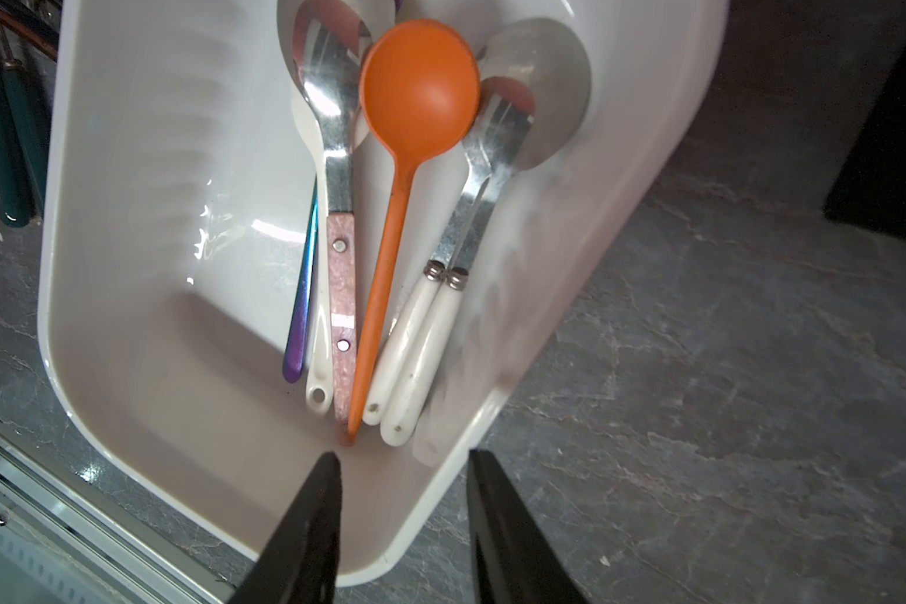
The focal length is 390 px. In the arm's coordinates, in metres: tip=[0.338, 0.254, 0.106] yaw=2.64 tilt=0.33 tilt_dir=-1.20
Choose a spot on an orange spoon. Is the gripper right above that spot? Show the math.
Orange spoon: at (419, 80)
Where the gripper would land: (454, 333)
Error right in the picture ≈ -0.012 m
Error up in the picture ≈ 0.093 m
Picture right, in the arm's axes = (cos(yaw), sin(yaw)) = (cos(2.64), sin(2.64)) = (-0.877, 0.481)
Picture up, in the arm's axes = (-sin(yaw), cos(yaw)) = (-0.481, -0.877)
Move = error right × picture right + error up × picture up = -0.012 × (-0.877, 0.481) + 0.093 × (-0.481, -0.877) = (-0.034, -0.087) m
New position = tip + move = (0.338, 0.254) + (-0.034, -0.087) = (0.304, 0.167) m
Length of the move = √((-0.034)² + (-0.087)²) = 0.093 m
Lined up (within 0.02 m)? 0.093 ≥ 0.02, so no
